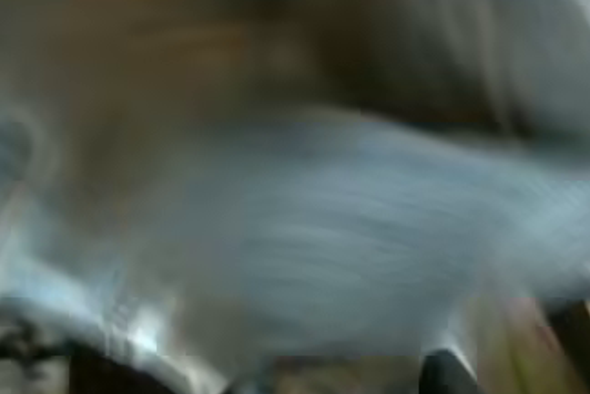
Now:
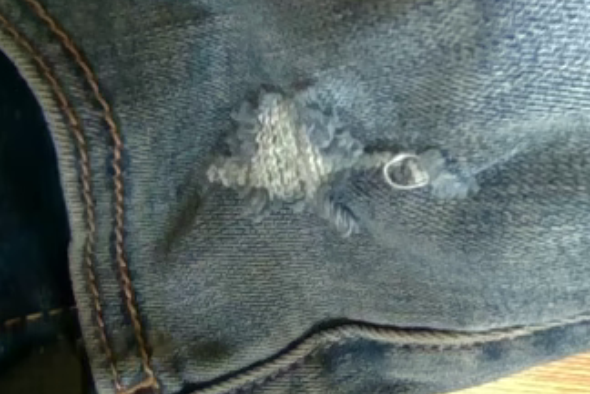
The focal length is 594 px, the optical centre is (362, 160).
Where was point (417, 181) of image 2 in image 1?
out of view
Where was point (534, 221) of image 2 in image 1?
out of view
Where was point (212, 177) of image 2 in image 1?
out of view
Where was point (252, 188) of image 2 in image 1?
out of view
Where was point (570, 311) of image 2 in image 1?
out of view
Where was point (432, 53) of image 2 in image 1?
out of view
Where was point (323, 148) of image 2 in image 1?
out of view
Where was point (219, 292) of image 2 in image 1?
out of view
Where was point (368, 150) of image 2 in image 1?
out of view
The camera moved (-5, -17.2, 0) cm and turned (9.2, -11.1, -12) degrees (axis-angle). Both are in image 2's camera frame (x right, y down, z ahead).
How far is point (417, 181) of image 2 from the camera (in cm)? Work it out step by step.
In image 1: out of view, so can't triangulate
Estimated depth ~ 15.0 cm
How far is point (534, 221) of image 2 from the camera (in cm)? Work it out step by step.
In image 1: out of view, so can't triangulate
Estimated depth ~ 15.6 cm
